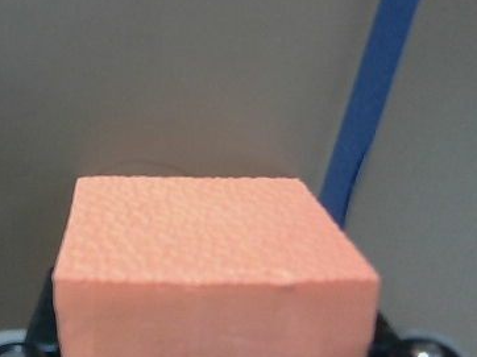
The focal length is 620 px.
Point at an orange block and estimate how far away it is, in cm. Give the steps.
Position in the image: (218, 302)
Endpoints: (58, 322), (373, 322)
Size in the image = 373 - 58 = 315 px
True size ≈ 5.8 cm
Depth = focal length · true size / size in the image = 620 · 5.8 / 315 = 11.4 cm
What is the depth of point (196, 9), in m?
0.157
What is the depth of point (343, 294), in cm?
11.4
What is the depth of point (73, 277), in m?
0.111
